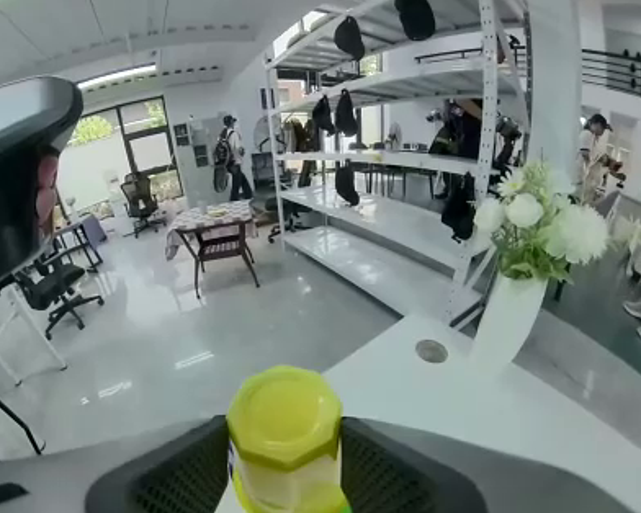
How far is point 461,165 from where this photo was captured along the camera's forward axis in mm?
994

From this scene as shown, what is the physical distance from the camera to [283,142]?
5209mm

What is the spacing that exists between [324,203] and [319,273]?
26.89 inches

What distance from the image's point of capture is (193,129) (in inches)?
175.11

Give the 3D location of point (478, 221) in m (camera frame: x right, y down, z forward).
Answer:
(0.188, -0.047, 0.279)

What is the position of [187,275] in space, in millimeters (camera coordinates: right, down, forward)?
(-1405, 165, 2382)

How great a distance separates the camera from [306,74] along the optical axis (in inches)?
205.15

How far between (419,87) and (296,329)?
1.704 meters

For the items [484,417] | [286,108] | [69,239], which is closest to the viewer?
[484,417]

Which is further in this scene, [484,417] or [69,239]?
[69,239]

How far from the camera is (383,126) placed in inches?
260.14

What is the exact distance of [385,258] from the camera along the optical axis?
7.470 ft

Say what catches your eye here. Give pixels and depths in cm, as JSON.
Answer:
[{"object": "yellow cup", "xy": [285, 450], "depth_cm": 7.6}]

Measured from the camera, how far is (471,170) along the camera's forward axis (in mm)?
960

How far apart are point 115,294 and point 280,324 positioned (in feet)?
6.279

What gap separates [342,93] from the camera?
1397 mm

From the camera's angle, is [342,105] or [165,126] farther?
[165,126]

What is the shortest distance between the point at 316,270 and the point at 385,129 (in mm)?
5895
